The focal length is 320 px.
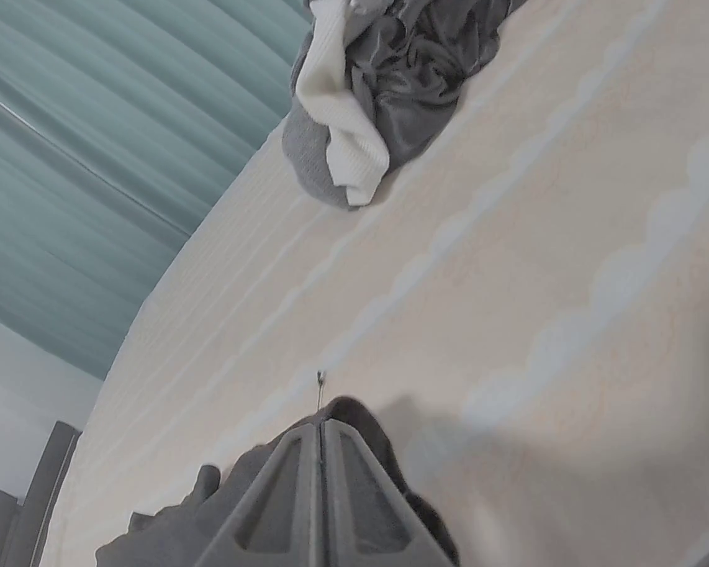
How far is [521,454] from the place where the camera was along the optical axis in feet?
0.283

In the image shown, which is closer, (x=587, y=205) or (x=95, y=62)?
(x=587, y=205)

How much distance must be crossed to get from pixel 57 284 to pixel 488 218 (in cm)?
236.5

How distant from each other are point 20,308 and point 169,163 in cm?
161.0

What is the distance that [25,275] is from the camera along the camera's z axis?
1.413 meters

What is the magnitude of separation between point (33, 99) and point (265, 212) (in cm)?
167.6

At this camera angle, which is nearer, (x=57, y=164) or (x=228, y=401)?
(x=228, y=401)

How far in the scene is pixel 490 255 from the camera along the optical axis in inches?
5.25

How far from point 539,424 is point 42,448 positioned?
271.6 cm

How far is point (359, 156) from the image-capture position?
213 millimetres

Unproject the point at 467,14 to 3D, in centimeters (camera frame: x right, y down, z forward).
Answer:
(10.0, -21.6, 20.9)

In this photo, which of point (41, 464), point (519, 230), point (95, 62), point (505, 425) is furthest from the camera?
point (41, 464)

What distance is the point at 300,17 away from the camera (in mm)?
1104

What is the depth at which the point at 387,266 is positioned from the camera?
18.1 cm

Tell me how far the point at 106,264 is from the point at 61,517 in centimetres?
146.6

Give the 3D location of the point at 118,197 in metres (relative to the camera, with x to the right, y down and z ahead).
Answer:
(-1.215, -0.439, 1.361)

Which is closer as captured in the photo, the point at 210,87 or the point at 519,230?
the point at 519,230

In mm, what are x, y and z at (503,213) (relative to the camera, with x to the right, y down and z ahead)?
(68, -30, 139)

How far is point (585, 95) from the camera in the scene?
12.9 cm

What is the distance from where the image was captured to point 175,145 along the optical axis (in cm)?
130.0

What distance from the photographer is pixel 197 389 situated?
11.39 inches

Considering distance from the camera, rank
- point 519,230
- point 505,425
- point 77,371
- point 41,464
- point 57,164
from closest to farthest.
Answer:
point 505,425
point 519,230
point 57,164
point 41,464
point 77,371

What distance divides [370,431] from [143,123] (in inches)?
65.44
